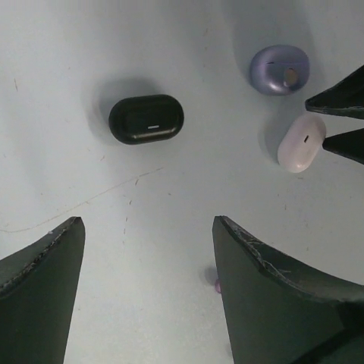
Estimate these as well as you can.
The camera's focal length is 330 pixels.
Operator: In terms of distance to the camera, which is greater: the closed black case at pixel column 146, row 118 or the lavender case at pixel column 280, row 70?
Robot: The lavender case
Operator: What distance separates the white case at pixel column 301, row 141 from the camera?
Robot: Around 34.6 cm
Operator: Give me the range from the camera to the surface at column 139, row 290.
Robot: Around 30.7 cm
